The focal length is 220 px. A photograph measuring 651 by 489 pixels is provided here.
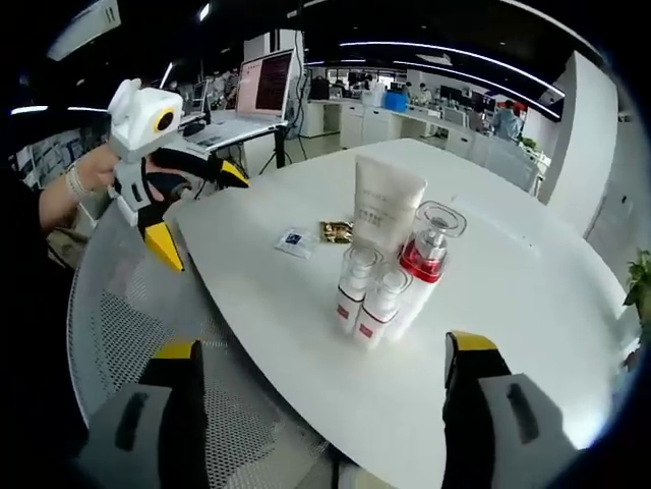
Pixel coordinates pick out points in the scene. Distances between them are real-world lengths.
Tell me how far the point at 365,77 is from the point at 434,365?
5.891 metres

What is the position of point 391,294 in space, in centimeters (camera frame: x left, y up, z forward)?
(-4.9, -3.7, 14.6)

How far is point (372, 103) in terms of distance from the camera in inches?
93.87

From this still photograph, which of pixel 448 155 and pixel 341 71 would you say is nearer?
pixel 448 155

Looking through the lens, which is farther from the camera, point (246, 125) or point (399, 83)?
point (399, 83)

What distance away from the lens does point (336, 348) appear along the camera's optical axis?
0.222 meters

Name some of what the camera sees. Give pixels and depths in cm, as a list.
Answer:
- open laptop [254, 97]: 58.0 cm

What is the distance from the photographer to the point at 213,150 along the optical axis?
1.427 feet

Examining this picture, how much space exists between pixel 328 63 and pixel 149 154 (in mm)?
5715

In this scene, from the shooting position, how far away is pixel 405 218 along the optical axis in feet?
0.495

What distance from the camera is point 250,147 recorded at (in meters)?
1.839

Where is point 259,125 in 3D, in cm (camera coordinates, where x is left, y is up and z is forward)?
(18.0, 33.3, 52.2)

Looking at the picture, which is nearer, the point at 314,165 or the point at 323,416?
the point at 323,416

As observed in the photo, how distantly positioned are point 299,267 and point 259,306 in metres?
0.085

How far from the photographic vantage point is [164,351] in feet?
0.236

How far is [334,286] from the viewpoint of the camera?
29.1 cm

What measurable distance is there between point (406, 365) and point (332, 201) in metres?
0.356

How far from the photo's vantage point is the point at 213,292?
0.897 ft
